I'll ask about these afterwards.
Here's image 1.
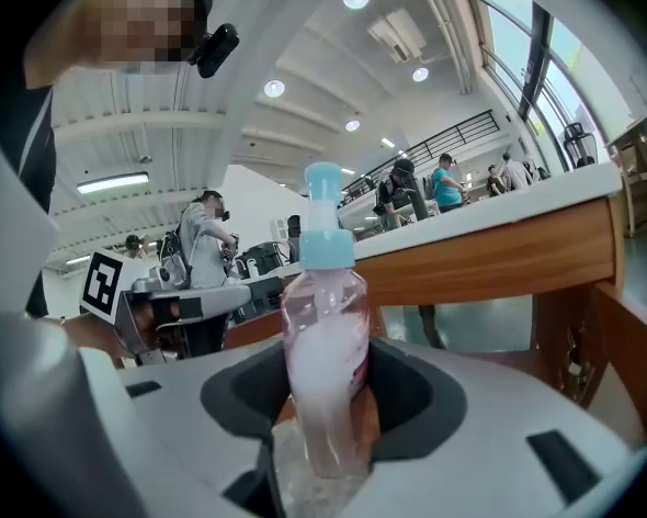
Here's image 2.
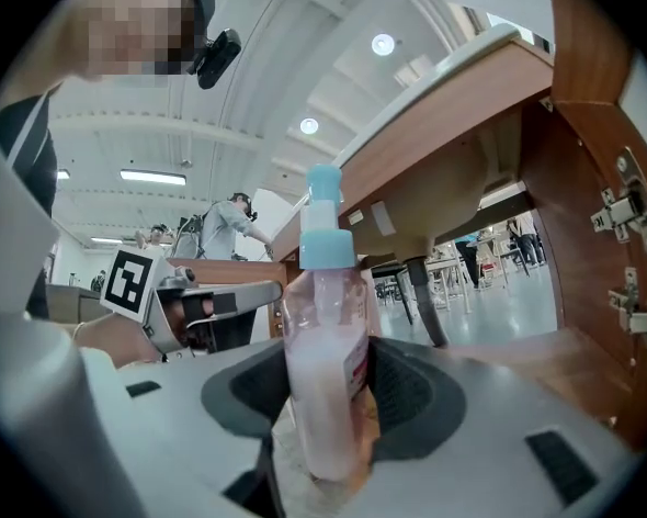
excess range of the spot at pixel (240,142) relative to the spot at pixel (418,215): 1.60 meters
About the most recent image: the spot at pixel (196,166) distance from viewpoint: 2.18 meters
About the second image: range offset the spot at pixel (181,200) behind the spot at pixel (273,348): 2.70 meters
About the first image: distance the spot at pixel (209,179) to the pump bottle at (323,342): 3.39 meters
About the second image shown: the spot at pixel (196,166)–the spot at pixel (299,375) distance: 3.38 meters
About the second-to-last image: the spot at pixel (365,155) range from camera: 7.18 meters
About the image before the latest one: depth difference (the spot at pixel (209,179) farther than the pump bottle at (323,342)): 2.36 meters
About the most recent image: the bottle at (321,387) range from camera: 0.07 meters
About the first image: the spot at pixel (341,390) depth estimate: 0.07 meters
